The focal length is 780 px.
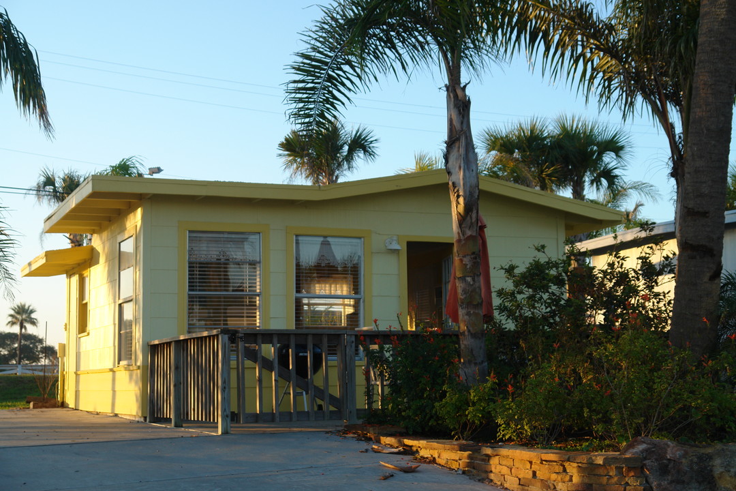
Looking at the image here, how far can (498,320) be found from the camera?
8.55 m

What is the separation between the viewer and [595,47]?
973 centimetres

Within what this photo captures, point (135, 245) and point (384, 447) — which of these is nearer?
point (384, 447)

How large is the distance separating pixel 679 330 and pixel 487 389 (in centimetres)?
178

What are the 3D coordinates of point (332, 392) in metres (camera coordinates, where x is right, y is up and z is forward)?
(-0.55, -2.25, 12.05)

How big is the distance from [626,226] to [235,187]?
22830 millimetres

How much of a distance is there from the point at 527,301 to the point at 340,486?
3365 mm

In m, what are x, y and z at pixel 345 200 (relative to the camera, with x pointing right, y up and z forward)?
(-0.34, 0.68, 11.90)

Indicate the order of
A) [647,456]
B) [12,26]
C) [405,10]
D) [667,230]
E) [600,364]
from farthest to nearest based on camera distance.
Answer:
[667,230] > [12,26] > [405,10] > [600,364] > [647,456]

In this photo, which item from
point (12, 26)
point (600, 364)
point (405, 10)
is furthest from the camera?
point (12, 26)

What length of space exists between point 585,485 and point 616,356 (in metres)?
1.16

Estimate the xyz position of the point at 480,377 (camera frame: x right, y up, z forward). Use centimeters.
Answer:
(105, -122, 727)

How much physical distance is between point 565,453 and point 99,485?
11.0ft

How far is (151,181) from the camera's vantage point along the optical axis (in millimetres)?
10484

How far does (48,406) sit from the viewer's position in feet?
52.7

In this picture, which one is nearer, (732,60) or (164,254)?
(732,60)

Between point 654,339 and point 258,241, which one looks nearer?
point 654,339

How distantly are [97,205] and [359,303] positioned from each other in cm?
414

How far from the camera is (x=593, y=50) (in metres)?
9.82

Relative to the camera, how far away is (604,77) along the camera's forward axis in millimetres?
10016

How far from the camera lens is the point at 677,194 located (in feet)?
28.1

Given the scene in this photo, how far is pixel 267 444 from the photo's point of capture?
25.0 feet

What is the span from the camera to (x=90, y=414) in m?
13.0
